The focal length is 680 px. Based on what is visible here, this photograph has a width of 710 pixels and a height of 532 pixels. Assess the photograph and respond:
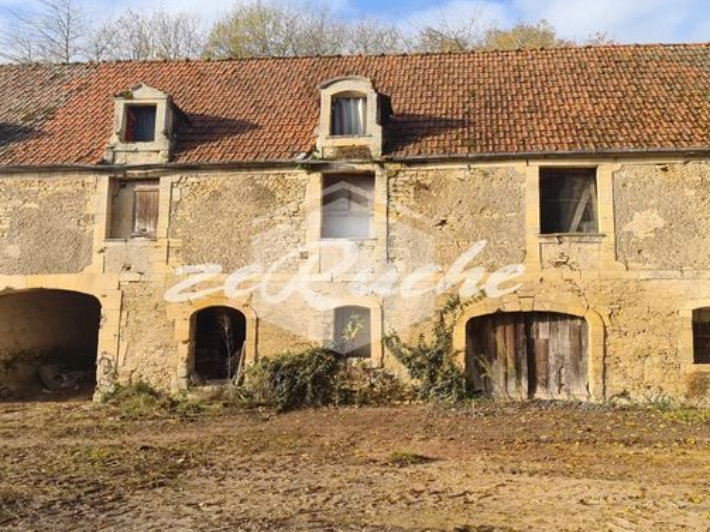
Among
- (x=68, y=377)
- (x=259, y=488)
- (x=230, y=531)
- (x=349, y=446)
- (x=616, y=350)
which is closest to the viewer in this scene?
(x=230, y=531)

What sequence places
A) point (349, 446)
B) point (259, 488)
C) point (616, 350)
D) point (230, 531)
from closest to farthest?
point (230, 531) → point (259, 488) → point (349, 446) → point (616, 350)

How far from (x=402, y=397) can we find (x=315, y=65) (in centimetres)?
786

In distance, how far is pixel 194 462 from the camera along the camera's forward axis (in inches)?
303

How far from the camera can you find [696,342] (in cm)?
1150

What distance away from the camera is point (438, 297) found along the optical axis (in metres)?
11.9

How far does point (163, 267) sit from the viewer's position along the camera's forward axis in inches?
486

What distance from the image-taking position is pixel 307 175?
12.4m

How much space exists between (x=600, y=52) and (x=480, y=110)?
12.2 feet

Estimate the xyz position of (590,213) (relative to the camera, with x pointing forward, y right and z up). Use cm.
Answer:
(1204, 413, 92)

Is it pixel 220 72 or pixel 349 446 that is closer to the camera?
pixel 349 446

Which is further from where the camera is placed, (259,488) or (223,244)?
(223,244)

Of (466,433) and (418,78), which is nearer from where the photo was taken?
(466,433)

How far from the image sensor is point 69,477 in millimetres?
6781

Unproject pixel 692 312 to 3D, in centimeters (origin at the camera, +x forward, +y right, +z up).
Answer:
(1144, 561, -77)

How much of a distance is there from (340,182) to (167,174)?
3239 millimetres

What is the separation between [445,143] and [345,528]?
28.2 feet

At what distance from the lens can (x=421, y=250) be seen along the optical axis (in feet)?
39.5

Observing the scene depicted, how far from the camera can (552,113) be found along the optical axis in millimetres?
12929

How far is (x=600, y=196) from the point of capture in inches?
466

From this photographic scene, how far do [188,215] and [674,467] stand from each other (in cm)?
881

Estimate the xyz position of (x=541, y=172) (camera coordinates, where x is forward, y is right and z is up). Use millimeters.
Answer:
(12152, 3300, 1652)

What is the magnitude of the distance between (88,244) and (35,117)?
12.0 ft
